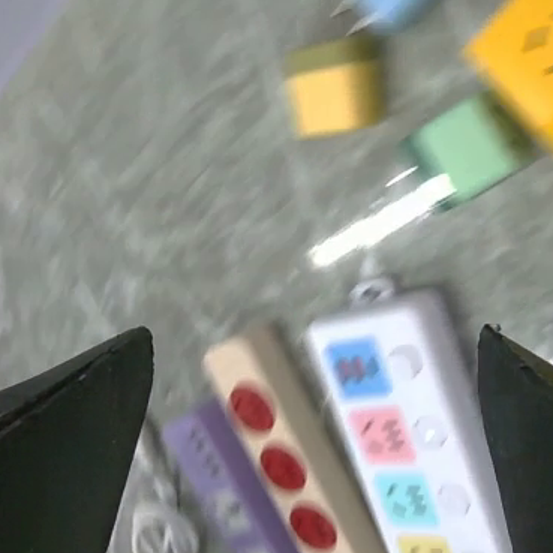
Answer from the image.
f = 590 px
**Question:** Which direction word would guide someone correctly about where the purple USB socket block at [203, 441] is relative to the mint-green cube-shaped charger at [472, 144], right or left?
(A) left
(B) right
**Answer:** (A) left

**Question:** If the rule is 'grab the purple USB socket block at [203, 441] unless it is closer to the camera than the mint-green cube-shaped charger at [472, 144]', should the purple USB socket block at [203, 441] be grabbed?
(A) no
(B) yes
**Answer:** (B) yes

**Question:** Cutting a taut straight cable from the camera to each object, which object, the purple USB socket block at [203, 441] or the mint-green cube-shaped charger at [472, 144], gets the longer cable?
(A) the purple USB socket block
(B) the mint-green cube-shaped charger
**Answer:** (A) the purple USB socket block

**Question:** Suppose the robot picks up the purple USB socket block at [203, 441], then the mint-green cube-shaped charger at [472, 144]. Which way does its hand move between the picks, right or left?
(A) right
(B) left
**Answer:** (A) right

